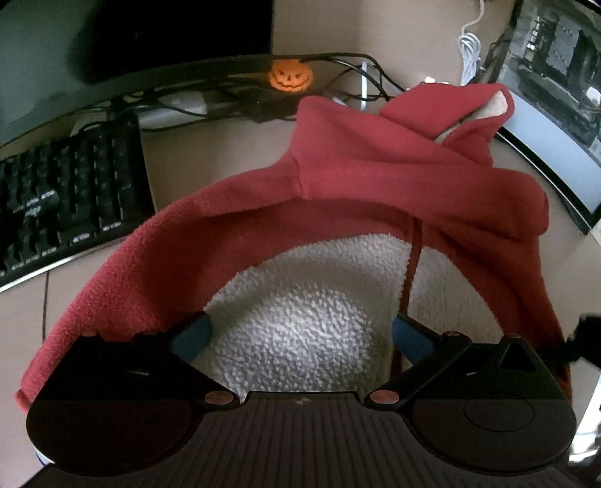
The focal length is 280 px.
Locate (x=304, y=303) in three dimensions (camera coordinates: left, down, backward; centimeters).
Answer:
(-0.4, 3.2, -16.7)

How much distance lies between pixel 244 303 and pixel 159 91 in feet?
0.872

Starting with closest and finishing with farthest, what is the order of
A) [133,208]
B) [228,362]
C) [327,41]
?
1. [228,362]
2. [133,208]
3. [327,41]

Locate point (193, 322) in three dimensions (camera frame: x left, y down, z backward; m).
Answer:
(0.045, 0.032, -0.117)

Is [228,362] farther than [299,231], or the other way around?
[299,231]

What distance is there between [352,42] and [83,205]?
16.68 inches

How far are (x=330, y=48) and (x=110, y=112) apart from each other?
32.2 centimetres

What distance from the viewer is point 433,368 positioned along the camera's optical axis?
0.237 ft

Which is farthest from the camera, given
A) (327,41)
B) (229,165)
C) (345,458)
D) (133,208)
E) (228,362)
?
(327,41)

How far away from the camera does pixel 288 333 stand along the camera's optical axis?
0.155 m

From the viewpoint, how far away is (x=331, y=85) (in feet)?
1.254

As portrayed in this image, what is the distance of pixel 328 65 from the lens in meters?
0.363

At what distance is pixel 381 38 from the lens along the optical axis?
36.2 cm

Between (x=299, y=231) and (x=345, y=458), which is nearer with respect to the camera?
(x=345, y=458)

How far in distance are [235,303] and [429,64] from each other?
554 millimetres

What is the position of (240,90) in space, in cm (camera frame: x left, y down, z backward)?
(7.2, -20.4, -32.1)

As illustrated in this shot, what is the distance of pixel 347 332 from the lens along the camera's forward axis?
0.159 m

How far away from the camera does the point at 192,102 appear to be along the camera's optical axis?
291 mm

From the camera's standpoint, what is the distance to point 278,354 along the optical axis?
0.147m

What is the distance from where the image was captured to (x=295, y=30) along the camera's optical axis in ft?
1.025

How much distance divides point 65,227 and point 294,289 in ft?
0.561

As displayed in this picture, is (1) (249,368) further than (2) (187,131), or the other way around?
(2) (187,131)

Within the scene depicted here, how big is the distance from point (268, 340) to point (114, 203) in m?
0.144
